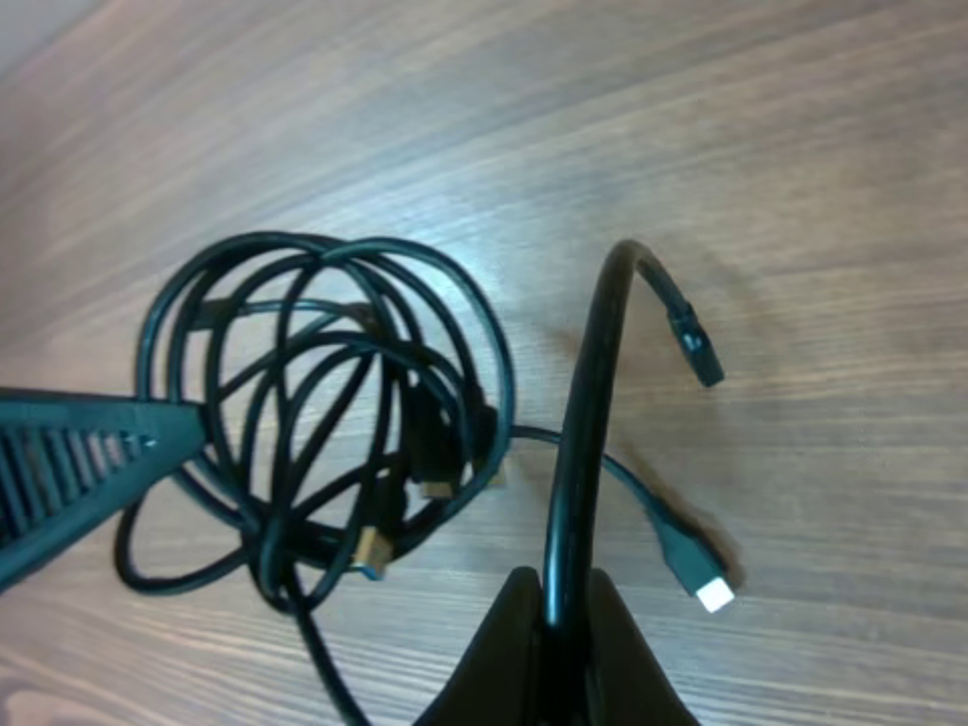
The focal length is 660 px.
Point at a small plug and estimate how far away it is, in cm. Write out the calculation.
Position in the image: (696, 563)
Edges: (664, 518), (724, 604)
Size in the image = √((724 − 664)² + (604 − 518)²) = 105 px
Actual size ≈ 4.4 cm
Depth = focal length × actual size / size in the image = 660 × 4.4 / 105 = 27.7 cm
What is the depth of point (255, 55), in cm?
45.1
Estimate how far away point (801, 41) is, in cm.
27.1
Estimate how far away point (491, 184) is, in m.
0.348
